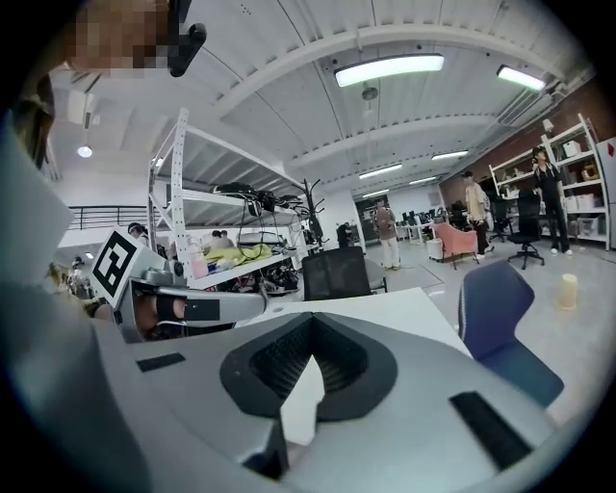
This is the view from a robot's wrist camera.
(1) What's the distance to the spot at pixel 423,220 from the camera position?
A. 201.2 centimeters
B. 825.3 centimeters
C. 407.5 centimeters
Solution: C
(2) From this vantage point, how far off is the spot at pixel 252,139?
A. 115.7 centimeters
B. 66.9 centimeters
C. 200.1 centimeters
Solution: C
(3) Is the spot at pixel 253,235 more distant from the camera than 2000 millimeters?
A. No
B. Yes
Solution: A
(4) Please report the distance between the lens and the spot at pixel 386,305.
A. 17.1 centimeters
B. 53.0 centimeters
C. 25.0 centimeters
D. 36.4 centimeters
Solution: B
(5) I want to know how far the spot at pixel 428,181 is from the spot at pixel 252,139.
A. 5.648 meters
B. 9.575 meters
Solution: A
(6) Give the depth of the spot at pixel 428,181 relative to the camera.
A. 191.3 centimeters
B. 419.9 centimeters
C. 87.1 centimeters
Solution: B
